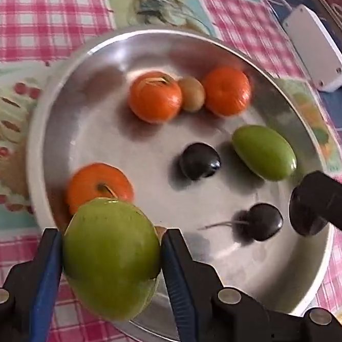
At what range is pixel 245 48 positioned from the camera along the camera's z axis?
323mm

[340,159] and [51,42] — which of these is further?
[340,159]

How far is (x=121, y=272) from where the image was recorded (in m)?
0.103

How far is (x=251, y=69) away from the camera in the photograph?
25.9 cm

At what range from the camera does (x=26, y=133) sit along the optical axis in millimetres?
182

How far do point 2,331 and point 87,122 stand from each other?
15.8 cm

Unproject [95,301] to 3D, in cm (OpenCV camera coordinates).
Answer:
(-2.6, 4.9, 10.7)

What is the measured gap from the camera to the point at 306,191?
0.155 m

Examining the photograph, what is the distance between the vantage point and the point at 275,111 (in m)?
0.268

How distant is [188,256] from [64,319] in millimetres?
98

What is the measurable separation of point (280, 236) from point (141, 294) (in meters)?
0.164

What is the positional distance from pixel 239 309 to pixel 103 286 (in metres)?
0.050

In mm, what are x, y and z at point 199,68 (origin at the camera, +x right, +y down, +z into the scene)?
(26, -85, 256)

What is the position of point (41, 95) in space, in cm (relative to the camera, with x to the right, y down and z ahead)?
(-7.1, -4.3, 16.1)

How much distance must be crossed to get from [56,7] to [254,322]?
10.48 inches

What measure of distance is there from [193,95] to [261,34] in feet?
0.632

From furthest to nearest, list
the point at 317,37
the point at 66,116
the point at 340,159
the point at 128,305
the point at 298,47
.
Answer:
the point at 298,47
the point at 317,37
the point at 340,159
the point at 66,116
the point at 128,305

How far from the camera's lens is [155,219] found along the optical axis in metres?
0.201

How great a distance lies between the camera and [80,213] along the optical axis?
11.0 cm

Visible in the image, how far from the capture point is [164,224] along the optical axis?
20.3cm

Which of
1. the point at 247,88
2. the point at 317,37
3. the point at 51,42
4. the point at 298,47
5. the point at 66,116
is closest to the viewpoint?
the point at 66,116

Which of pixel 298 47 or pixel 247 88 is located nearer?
pixel 247 88
